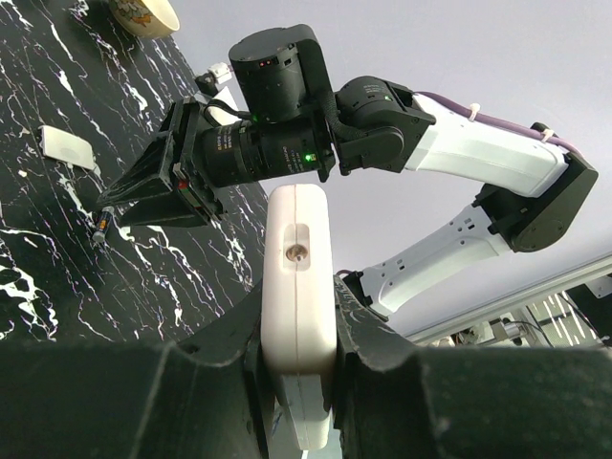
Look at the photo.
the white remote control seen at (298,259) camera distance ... 9 cm
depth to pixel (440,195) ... 81 cm
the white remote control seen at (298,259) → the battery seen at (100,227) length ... 33 cm
